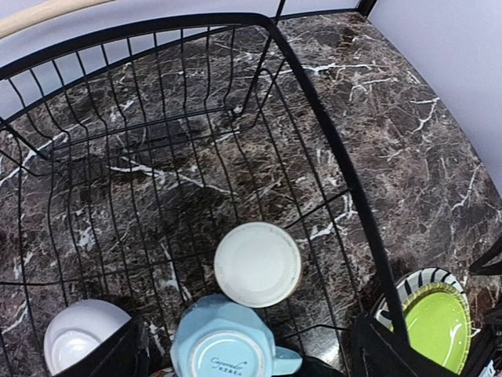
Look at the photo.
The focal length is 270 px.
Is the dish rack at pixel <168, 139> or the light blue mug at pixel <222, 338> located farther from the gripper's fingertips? dish rack
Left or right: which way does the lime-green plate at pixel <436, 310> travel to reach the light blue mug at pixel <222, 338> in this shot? left
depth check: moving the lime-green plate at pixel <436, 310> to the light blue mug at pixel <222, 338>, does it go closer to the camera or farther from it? closer
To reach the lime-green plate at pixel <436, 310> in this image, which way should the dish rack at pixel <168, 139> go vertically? down
